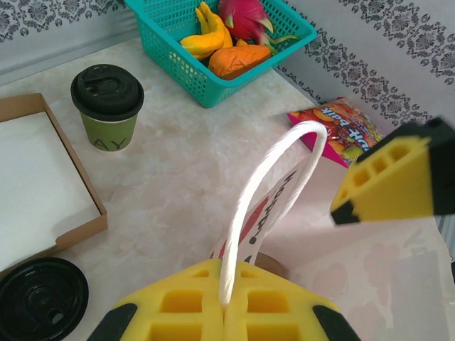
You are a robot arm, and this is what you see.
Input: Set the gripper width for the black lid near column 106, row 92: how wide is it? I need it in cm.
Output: 8.6 cm.
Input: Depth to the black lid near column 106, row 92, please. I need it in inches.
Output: 13.6 in.
